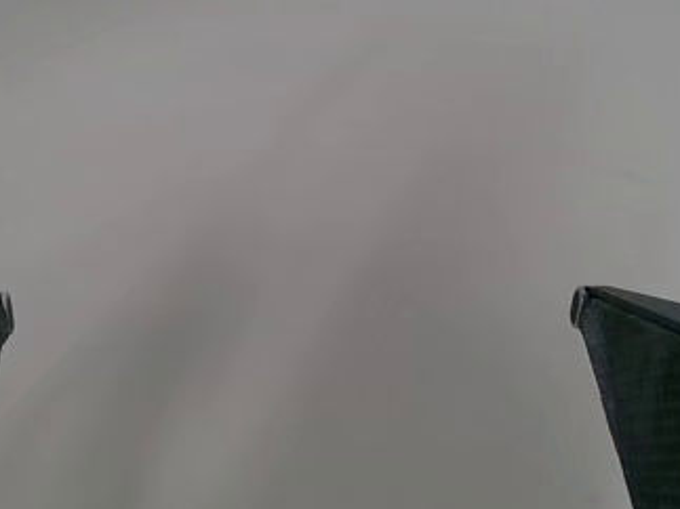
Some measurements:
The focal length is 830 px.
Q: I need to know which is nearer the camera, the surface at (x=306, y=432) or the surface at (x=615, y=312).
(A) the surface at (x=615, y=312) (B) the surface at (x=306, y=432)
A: (A)
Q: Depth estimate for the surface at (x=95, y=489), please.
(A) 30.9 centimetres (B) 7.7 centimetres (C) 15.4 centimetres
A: (C)
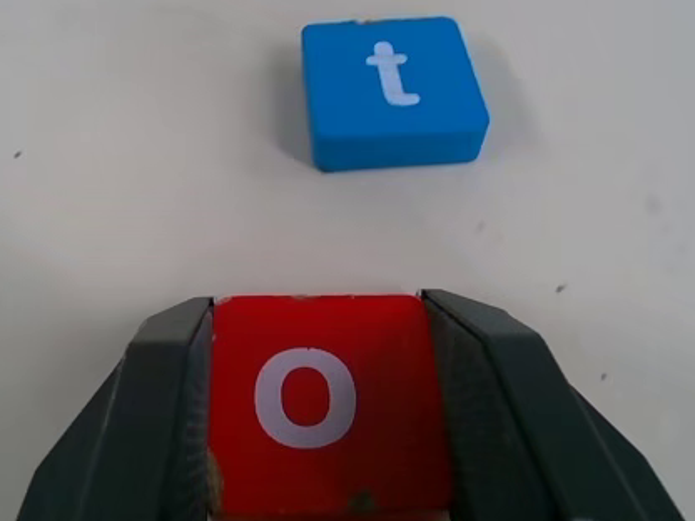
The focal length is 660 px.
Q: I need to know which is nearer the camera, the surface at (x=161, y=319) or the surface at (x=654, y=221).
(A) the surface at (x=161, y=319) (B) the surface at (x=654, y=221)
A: (A)
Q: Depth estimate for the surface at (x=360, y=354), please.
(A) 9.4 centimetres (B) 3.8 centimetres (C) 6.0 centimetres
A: (A)
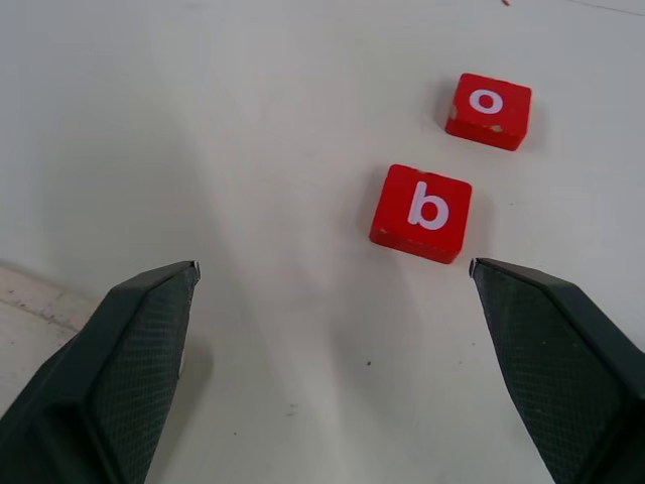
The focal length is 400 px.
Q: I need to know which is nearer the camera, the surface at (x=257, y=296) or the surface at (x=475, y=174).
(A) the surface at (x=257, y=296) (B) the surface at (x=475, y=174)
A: (A)
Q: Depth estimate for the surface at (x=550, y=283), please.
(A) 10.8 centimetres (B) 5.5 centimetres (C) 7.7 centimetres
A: (C)
